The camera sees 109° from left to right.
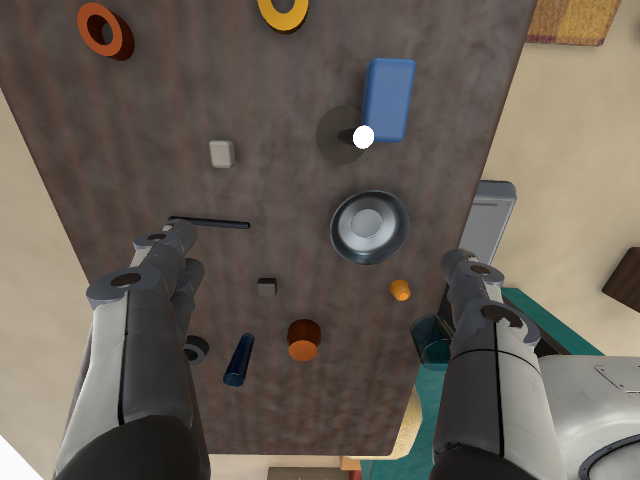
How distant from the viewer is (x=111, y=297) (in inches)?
2.39

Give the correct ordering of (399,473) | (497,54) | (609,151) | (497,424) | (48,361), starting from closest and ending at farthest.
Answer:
(497,424)
(497,54)
(609,151)
(399,473)
(48,361)

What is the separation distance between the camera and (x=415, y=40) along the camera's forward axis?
0.29 metres

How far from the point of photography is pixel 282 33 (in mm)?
281

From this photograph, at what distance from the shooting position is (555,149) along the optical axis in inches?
42.99

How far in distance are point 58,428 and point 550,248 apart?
13.140 feet

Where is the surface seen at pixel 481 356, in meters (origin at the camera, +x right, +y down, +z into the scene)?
(0.043, 0.031, 0.061)

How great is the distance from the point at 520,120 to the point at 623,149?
55.2cm

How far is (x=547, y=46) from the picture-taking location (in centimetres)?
92.9

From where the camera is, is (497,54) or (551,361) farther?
(551,361)

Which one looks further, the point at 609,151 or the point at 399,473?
the point at 399,473

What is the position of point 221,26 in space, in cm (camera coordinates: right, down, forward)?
(-12.0, -26.0, 28.0)

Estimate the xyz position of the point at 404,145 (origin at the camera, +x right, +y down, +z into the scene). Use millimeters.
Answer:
(124, -139, 337)

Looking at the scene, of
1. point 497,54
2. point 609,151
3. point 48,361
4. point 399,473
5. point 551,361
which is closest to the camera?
point 497,54

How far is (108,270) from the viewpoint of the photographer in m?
0.42

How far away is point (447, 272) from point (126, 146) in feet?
1.43

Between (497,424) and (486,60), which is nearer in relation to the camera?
(497,424)

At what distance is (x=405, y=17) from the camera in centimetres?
27.8

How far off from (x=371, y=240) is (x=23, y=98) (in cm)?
52.9

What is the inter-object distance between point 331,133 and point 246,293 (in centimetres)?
32.3

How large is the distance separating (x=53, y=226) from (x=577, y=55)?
2595 mm

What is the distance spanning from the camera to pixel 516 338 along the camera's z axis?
0.217 ft

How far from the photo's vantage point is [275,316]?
18.49 inches
